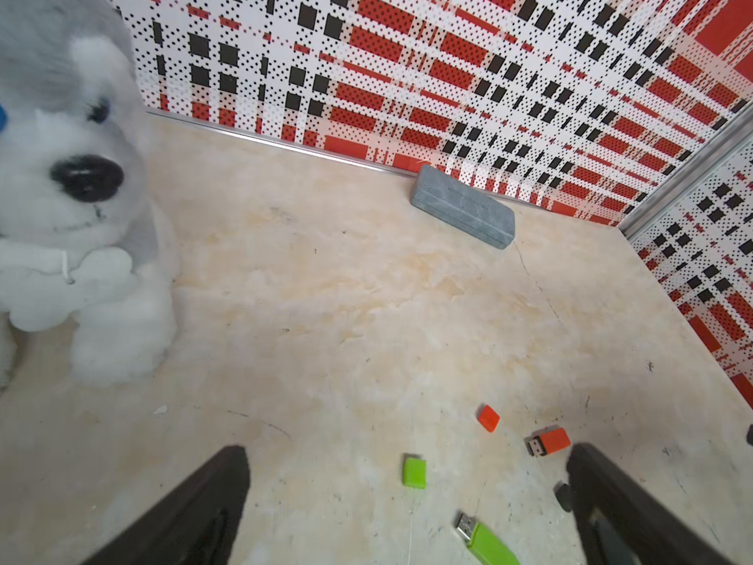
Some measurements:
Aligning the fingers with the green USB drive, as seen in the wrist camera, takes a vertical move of 202 mm down.
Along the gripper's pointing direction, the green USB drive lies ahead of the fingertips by 77 mm.
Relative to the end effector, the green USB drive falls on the right.
